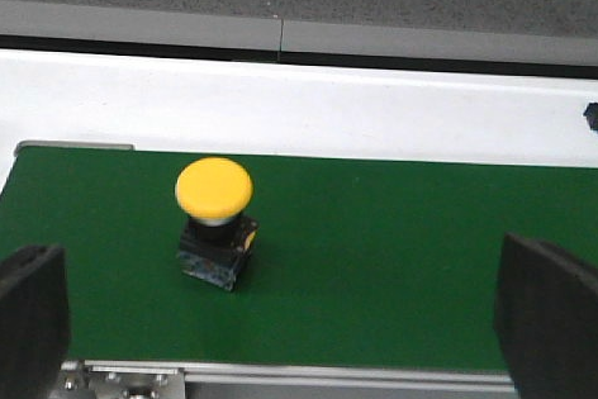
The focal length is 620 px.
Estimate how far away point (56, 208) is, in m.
0.386
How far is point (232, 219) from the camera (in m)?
0.313
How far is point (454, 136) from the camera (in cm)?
54.1
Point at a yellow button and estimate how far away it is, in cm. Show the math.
Location: (214, 186)
Endpoints: (176, 188), (251, 188)
Size in the image = 251 − 176 = 75 px
True size ≈ 3.6 cm
Distance = focal length × true size ÷ size in the image = 620 × 3.6 ÷ 75 = 29.8 cm
